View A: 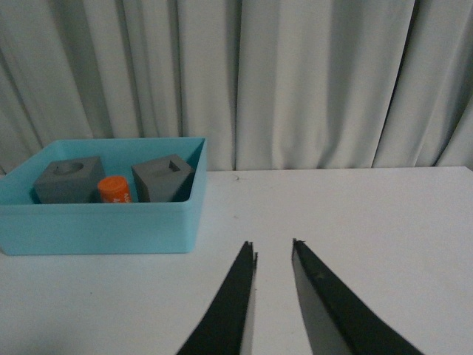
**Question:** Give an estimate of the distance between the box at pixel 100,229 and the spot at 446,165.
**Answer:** about 758 millimetres

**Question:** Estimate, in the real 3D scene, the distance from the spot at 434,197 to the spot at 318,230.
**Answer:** about 274 millimetres

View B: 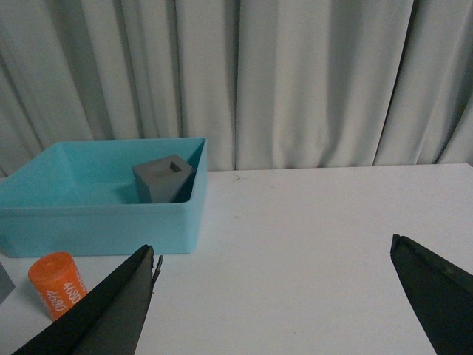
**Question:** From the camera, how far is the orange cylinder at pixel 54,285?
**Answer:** about 327 millimetres

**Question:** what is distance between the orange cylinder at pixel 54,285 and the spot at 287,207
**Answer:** about 389 millimetres

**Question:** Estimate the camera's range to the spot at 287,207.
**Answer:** about 566 millimetres

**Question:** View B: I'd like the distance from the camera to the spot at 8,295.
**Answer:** about 402 millimetres

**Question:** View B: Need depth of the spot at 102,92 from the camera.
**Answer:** about 568 millimetres

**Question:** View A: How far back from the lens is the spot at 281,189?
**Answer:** about 624 millimetres

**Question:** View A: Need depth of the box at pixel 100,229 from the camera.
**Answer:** about 432 millimetres

